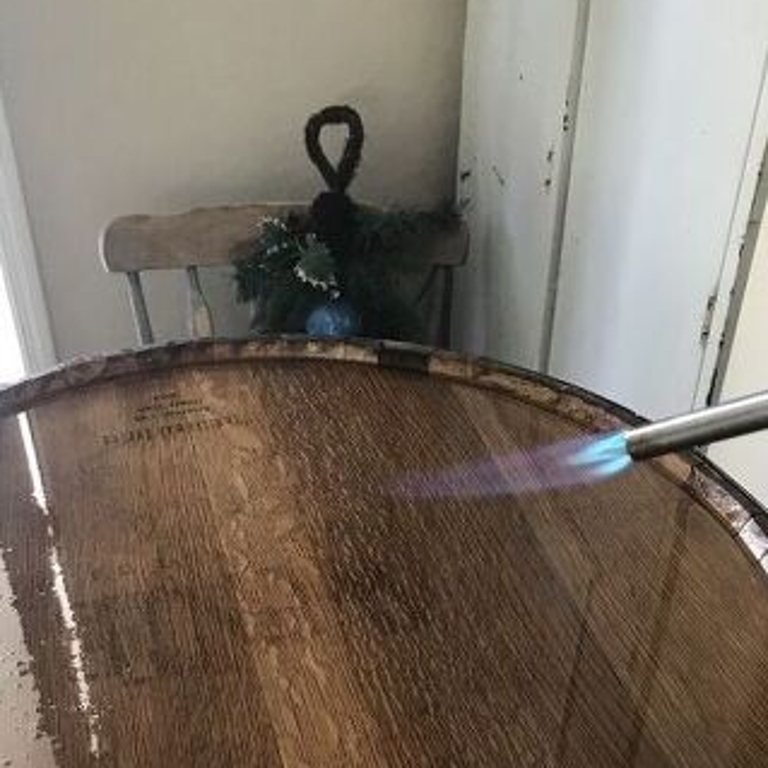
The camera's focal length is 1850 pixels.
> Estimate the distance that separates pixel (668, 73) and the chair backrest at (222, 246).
0.55 m
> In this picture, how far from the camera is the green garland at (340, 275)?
1.92 m
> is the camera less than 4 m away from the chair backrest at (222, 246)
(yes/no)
yes
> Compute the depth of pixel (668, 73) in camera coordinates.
1.61 m
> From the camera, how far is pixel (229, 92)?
1.98 m
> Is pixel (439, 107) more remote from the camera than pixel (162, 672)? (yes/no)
yes
